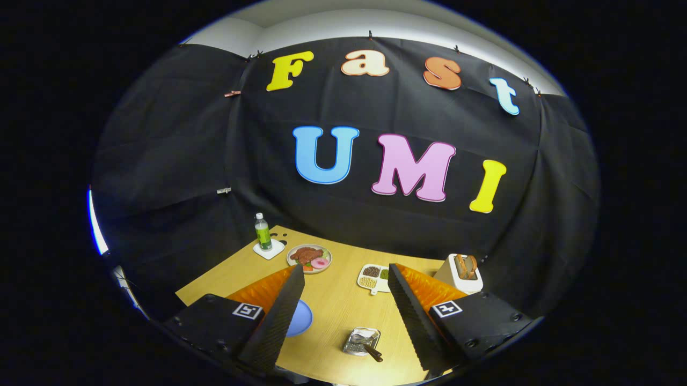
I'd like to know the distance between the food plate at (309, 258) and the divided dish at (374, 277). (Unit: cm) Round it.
30
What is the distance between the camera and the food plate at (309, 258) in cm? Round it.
73
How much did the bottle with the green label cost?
Can't tell from the photo.
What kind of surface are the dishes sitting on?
A light wooden tabletop.
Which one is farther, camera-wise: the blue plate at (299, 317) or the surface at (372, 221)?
surface at (372, 221)
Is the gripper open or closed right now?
The gripper is open, with a wide gap between its two fingers.
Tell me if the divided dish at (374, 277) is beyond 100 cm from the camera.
No
